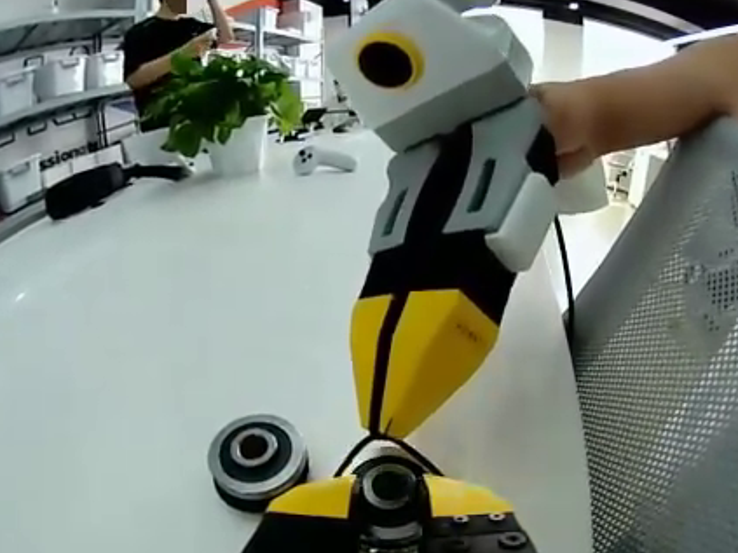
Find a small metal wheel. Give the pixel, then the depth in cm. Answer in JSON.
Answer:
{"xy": [386, 484], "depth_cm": 11.8}

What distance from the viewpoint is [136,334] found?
23.7 cm

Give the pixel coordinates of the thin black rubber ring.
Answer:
(351, 452)

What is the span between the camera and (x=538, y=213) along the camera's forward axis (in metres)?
0.111

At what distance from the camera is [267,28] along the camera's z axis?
309.8 cm

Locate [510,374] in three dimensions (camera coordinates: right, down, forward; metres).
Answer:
(0.080, 0.055, 0.193)

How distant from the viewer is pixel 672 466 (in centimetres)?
11.2

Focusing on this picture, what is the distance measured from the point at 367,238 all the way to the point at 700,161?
311 millimetres

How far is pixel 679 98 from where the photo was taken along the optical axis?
14.9 cm

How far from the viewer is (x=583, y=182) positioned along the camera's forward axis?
743 millimetres

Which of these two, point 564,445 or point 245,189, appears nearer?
point 564,445

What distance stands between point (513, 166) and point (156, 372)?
22.4cm

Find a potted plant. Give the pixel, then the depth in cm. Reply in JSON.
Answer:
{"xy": [215, 95], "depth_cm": 64.7}

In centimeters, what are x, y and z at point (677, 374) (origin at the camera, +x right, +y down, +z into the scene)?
(15.8, 4.7, 13.5)

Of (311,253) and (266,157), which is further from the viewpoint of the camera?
(266,157)

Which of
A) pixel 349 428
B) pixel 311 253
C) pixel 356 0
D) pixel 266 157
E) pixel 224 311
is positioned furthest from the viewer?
pixel 356 0

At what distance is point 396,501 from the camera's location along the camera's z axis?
110 mm

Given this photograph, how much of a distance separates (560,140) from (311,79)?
4848mm

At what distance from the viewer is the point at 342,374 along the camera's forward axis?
20.0 cm

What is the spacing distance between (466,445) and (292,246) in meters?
0.272
